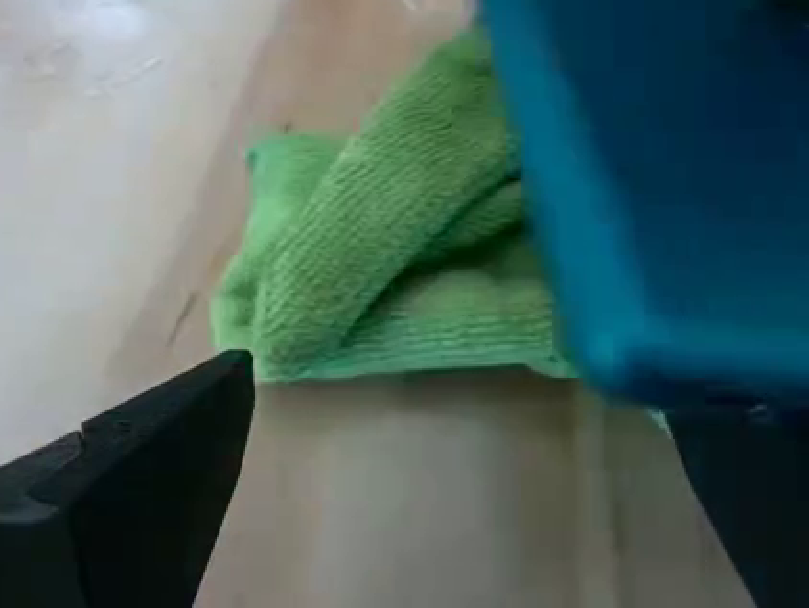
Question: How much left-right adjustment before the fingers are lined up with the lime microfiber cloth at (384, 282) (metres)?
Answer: Left by 0.014 metres.

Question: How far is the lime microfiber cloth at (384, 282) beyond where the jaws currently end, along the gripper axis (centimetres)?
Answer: 2.4 centimetres.

